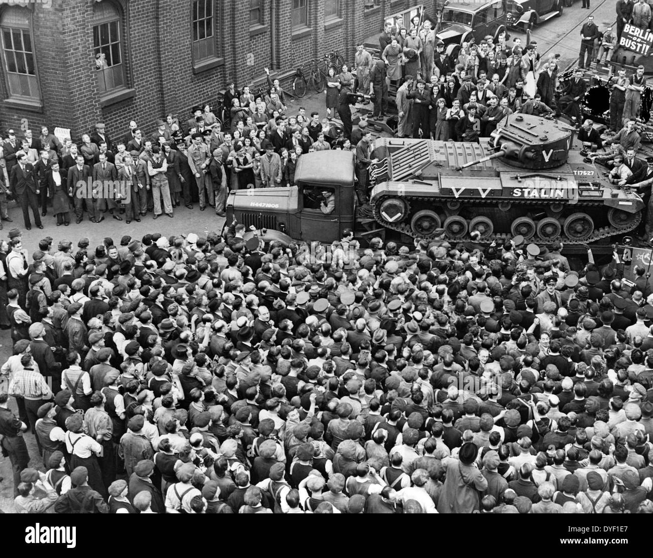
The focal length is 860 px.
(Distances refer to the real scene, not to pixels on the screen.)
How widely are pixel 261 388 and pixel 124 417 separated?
1.86 m

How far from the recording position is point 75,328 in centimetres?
1302

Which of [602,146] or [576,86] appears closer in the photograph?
[602,146]

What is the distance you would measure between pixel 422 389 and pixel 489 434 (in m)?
1.35

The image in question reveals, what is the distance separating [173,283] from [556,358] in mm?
6319

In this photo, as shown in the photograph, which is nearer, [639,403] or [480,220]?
[639,403]

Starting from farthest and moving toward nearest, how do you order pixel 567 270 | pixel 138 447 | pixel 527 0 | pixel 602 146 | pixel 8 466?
pixel 527 0 → pixel 602 146 → pixel 567 270 → pixel 8 466 → pixel 138 447

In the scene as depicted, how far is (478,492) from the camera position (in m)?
9.41

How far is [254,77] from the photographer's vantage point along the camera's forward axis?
27.1 m

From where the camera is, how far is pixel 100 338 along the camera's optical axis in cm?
1219

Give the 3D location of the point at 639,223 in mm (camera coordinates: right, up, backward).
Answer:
(6709, 1191, -18375)

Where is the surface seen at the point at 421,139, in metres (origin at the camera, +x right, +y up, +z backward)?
(2.21, 3.26, -20.03)

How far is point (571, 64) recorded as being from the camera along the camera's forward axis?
3019 cm

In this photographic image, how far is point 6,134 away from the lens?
70.7ft

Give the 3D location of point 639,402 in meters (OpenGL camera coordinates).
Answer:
(4.07, -1.61, -11.15)

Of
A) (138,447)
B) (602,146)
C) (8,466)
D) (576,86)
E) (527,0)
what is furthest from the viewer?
(527,0)

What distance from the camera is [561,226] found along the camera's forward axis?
60.2 feet

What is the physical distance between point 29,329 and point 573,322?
842 centimetres

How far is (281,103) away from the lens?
25031 mm

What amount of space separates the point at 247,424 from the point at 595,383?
468cm

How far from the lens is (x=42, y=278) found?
1427cm

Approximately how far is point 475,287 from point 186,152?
932cm
